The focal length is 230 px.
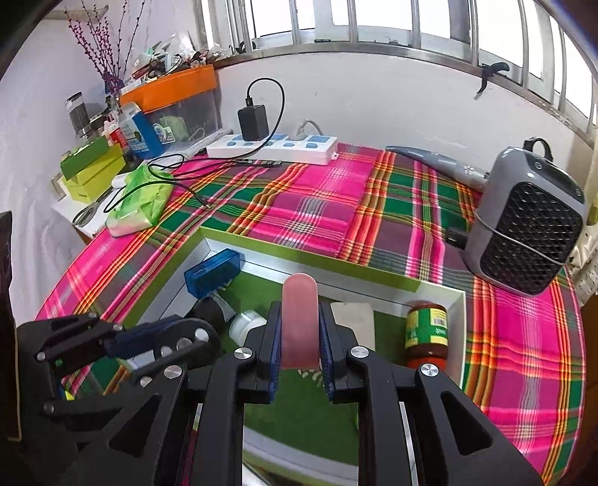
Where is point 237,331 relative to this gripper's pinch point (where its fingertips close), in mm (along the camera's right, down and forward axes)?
(-41, 17, 14)

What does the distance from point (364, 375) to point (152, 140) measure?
682 millimetres

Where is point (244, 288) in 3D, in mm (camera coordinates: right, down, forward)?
(-46, 32, 198)

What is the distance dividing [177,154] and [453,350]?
635mm

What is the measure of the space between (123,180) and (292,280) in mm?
521

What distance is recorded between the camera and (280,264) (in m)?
0.20

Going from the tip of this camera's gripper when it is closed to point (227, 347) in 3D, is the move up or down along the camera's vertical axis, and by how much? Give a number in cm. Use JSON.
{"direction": "down", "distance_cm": 3.7}

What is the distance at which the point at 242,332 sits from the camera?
14.2cm

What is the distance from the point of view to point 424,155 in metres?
0.33

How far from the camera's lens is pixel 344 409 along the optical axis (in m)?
0.12

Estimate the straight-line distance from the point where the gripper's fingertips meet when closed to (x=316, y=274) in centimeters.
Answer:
6.2

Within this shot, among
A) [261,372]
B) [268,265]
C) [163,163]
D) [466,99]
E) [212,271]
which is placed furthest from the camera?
[163,163]

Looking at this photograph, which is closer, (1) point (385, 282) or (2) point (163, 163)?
(1) point (385, 282)

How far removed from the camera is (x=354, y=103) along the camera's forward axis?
1.446 ft

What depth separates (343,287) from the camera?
184 mm

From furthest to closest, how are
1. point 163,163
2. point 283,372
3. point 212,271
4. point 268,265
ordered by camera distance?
1. point 163,163
2. point 268,265
3. point 212,271
4. point 283,372

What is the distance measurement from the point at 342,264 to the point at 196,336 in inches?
4.44

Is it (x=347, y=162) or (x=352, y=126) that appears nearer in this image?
(x=347, y=162)

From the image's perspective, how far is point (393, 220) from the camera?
0.23 meters

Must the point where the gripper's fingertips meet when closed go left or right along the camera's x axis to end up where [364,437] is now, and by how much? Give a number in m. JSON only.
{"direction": "right", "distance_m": 0.018}

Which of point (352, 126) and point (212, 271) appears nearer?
point (212, 271)

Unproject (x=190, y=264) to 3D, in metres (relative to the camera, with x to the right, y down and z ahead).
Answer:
(-0.105, 0.013, 0.208)

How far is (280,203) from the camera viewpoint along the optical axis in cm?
27.6

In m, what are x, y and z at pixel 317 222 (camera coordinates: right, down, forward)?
(0.021, -0.032, 0.250)

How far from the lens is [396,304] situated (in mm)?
170

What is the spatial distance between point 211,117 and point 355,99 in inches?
15.87

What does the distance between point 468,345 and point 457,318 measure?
4.0 centimetres
